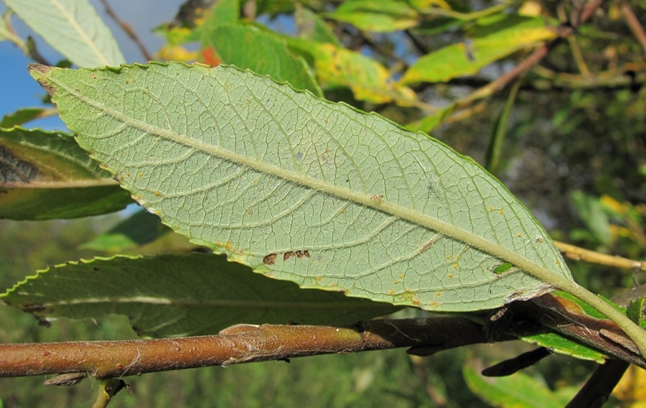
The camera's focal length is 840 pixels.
[INFO] the leaf underside pale green at (306,184) est. width (cm): 2.3
[INFO] 3D distance between the leaf underside pale green at (306,184) and the background blurred leaf at (480,47) (cm): 11.4
[INFO] deeper of the leaf underside pale green at (306,184) and the background blurred leaf at (480,47): background blurred leaf
[INFO] the leaf underside pale green at (306,184) actual length (cm): 7.3
